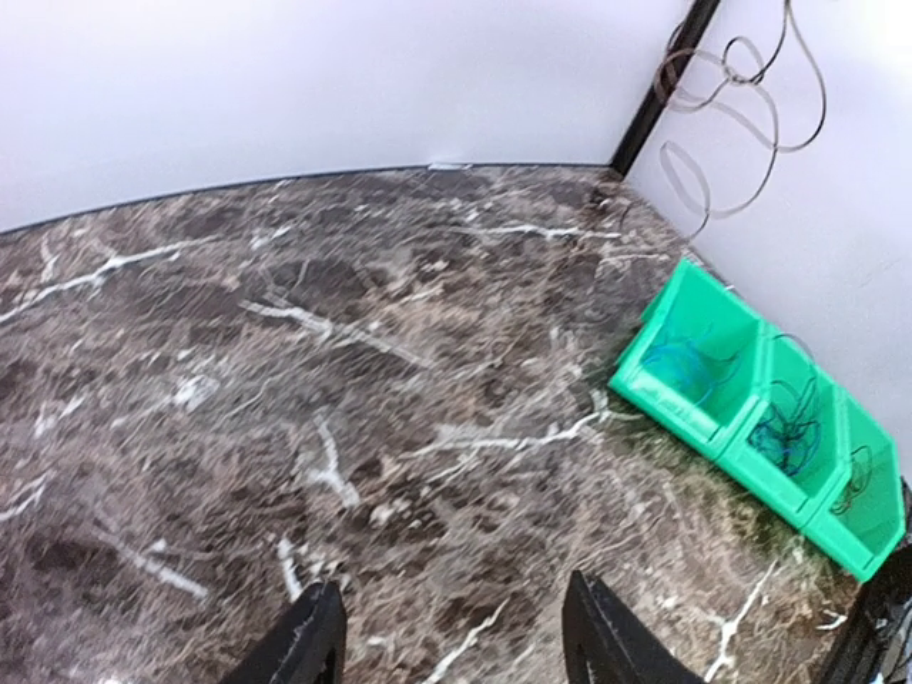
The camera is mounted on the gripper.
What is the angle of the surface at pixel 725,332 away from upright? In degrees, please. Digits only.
9

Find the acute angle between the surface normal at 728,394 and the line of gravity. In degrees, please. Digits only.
88

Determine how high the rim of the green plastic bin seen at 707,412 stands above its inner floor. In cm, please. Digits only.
7.4

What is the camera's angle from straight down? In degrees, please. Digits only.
44

